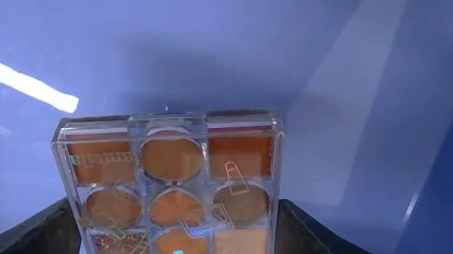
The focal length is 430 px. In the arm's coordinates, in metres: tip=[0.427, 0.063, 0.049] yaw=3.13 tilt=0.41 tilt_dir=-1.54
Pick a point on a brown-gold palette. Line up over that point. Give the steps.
Brown-gold palette: at (172, 194)
Going straight down, the gripper lands at: (175, 208)
Gap right in the picture ~ 0.000 m
Gap up in the picture ~ 0.015 m
Picture right, in the arm's axes = (cos(yaw), sin(yaw)) = (cos(3.13), sin(3.13)) = (-1.000, 0.012)
Picture up, in the arm's axes = (-sin(yaw), cos(yaw)) = (-0.012, -1.000)
Move = gap right * picture right + gap up * picture up = 0.000 * (-1.000, 0.012) + 0.015 * (-0.012, -1.000) = (0.000, -0.015) m
Goal = tip + move = (0.427, 0.063) + (0.000, -0.015) = (0.427, 0.048) m
Length of the move = sqrt(0.000**2 + (-0.015)**2) = 0.015 m
Lined up before moving (within 0.02 m)? 0.015 < 0.02, so yes
